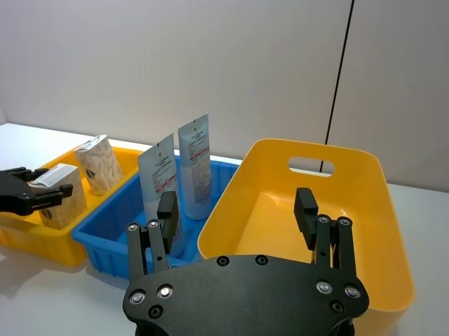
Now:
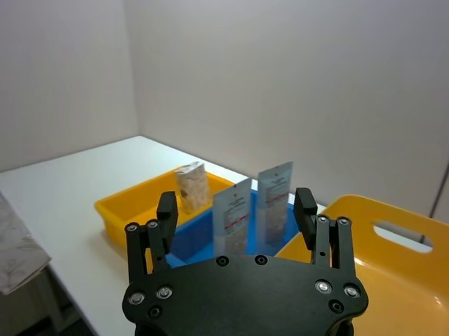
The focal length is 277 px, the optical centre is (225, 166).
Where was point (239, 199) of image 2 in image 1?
[165, 158]
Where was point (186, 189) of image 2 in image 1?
[93, 168]
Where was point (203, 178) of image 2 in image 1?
[109, 153]
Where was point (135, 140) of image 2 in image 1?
[3, 129]
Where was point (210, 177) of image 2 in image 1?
[116, 150]
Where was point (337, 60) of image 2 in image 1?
[228, 9]
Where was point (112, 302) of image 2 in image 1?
[29, 318]
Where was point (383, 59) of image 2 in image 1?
[271, 6]
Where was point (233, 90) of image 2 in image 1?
[120, 52]
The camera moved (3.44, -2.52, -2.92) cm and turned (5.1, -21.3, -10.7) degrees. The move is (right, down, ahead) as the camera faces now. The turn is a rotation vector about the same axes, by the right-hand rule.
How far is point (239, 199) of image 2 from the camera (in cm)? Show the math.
Match in image 1: (165, 158)
Lens distortion: small
Without the rotation = (165, 158) rotated by (-5.1, 21.3, 10.7) degrees = (269, 182)
Disparity in x = 269 - 239 = 30 px
Pixels from centre = 269 - 225 = 44 px
Depth = (focal length × move right - pixels from centre × move ahead) / disparity = (277 × 3.44 - 44 × (-2.92)) / 30 = (952.88 - (-128.48)) / 30 = 1081.36 / 30 = 36.0 cm
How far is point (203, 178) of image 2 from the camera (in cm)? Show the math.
Match in image 1: (109, 153)
Lens distortion: small
Without the rotation = (109, 153) rotated by (-5.1, 21.3, 10.7) degrees = (220, 167)
Disparity in x = 220 - 203 = 17 px
Pixels from centre = 220 - 225 = -5 px
Depth = (focal length × move right - pixels from centre × move ahead) / disparity = (277 × 3.44 - (-5) × (-2.92)) / 17 = (952.88 - 14.6) / 17 = 938.28 / 17 = 55.2 cm
